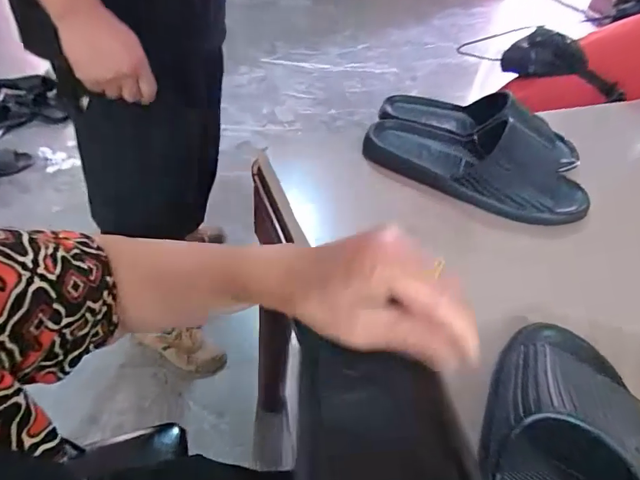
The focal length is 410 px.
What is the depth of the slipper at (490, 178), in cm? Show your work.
Edges: (375, 122), (589, 209)
Physical size across the view: about 28.6 cm
Size in pixels = sqrt((589 - 375)^2 + (209 - 122)^2) = 231 px
Distance = focal length * physical size / size in pixels = 410 * 28.6 / 231 = 50.8 cm
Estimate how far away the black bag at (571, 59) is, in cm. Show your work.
Edges: (499, 59), (624, 93)
Physical size across the view: about 30.3 cm
Size in pixels = sqrt((624 - 499)^2 + (93 - 59)^2) = 130 px
Distance = focal length * physical size / size in pixels = 410 * 30.3 / 130 = 95.6 cm
